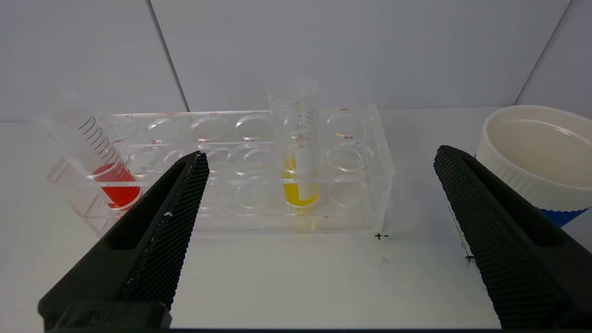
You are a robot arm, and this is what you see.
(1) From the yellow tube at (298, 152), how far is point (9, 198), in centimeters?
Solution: 29.9
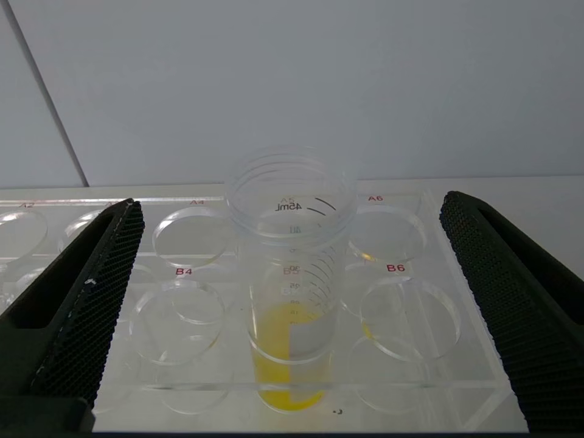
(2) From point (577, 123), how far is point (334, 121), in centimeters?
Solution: 15.7
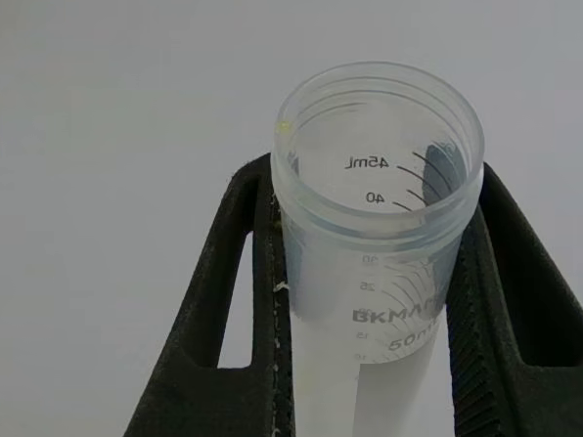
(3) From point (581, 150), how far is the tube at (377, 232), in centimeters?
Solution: 26.4
